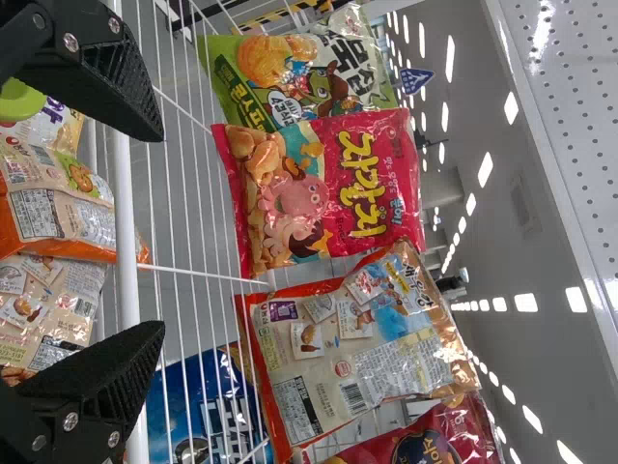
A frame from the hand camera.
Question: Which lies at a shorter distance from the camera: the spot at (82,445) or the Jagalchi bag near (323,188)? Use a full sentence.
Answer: Comparing how far the spot at (82,445) and the Jagalchi bag near (323,188) are from the camera, the nearer is the spot at (82,445).

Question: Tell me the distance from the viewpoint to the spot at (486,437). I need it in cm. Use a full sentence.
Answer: The estimated depth of the spot at (486,437) from the camera is 37.7 cm.

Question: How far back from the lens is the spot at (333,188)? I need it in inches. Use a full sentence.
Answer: The distance between the lens and the spot at (333,188) is 16.7 in.

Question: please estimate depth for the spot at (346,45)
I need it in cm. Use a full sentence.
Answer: The camera is separated from the spot at (346,45) by 47.7 cm.

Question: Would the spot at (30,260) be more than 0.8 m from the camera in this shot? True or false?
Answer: False

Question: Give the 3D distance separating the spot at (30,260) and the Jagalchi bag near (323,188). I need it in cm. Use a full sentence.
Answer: Going straight from the spot at (30,260) to the Jagalchi bag near (323,188) covers 32.1 cm.

